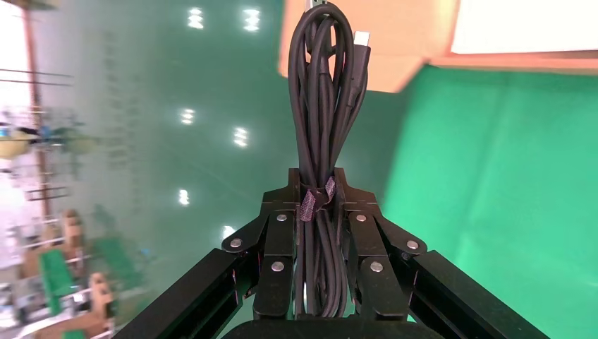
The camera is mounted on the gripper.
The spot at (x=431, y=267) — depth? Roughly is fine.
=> 4 in
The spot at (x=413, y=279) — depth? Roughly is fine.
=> 4 in
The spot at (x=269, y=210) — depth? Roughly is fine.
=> 5 in
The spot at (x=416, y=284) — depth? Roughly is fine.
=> 4 in
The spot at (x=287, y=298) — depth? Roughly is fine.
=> 3 in
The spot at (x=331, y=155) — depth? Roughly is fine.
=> 6 in
